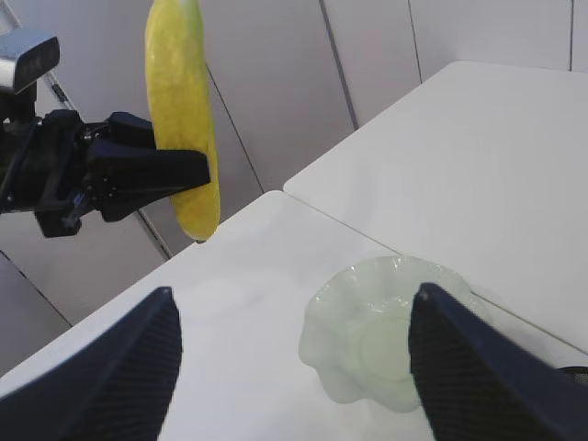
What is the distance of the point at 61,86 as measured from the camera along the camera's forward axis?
45.59 inches

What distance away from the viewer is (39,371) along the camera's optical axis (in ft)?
2.473

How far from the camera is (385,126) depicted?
102.8 centimetres

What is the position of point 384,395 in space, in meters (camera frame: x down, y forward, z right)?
(0.223, 0.526, 0.103)

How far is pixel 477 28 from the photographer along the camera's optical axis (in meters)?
1.066

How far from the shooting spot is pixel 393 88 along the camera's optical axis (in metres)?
1.426

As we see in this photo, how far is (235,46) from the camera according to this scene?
1.372 metres

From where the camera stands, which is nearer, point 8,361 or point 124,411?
point 124,411

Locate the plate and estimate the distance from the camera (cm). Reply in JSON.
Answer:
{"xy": [321, 344], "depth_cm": 57.9}

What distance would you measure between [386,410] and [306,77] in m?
1.202

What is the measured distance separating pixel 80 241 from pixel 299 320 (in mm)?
893

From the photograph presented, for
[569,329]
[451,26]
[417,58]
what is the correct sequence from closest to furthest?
[569,329]
[451,26]
[417,58]

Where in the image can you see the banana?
(185, 120)

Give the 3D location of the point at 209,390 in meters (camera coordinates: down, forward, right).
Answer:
(0.254, 0.616, -0.117)

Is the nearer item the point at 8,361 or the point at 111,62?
the point at 111,62

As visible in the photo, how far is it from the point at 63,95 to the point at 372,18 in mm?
872

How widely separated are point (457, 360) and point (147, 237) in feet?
4.568

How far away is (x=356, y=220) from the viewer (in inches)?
31.43

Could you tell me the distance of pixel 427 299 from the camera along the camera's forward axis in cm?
10.6
